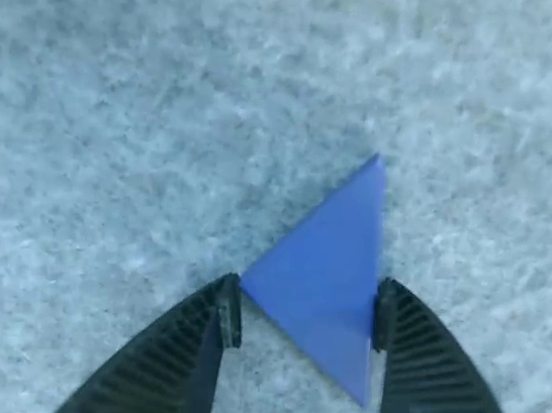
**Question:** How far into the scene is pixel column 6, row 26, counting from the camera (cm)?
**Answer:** 11.0 cm

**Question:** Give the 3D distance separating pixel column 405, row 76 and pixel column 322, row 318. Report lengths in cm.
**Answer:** 6.1 cm

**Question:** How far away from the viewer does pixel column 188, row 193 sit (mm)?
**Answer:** 117 mm

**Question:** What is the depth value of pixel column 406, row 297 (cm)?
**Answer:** 10.9 cm

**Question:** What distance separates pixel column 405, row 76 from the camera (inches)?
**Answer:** 4.1 in

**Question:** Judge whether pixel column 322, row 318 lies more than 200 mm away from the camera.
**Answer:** No

